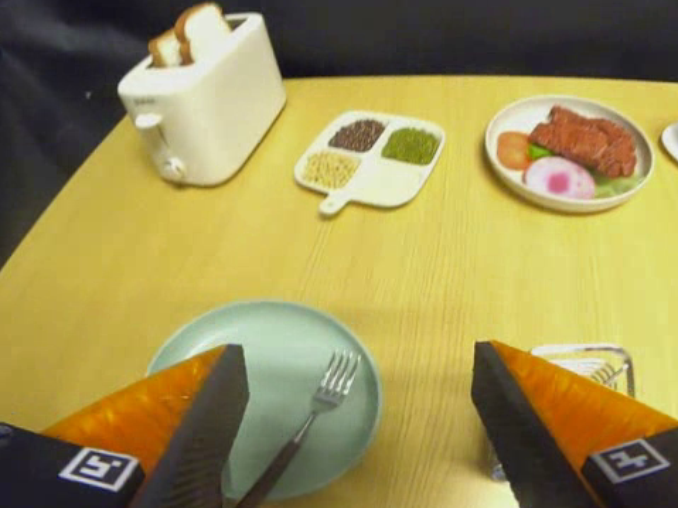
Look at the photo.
Q1. Estimate the distance from the camera to point <183, 36>. I need it in cm.
A1. Roughly 48.7 cm.

Q2. how far point <157, 67> from point <388, 24>
I need it in cm.
A2. Roughly 37.0 cm.

Q3. For my depth test, please say which of point <443, 95> and point <130, 377> is the farther object.
A3. Point <443, 95>.

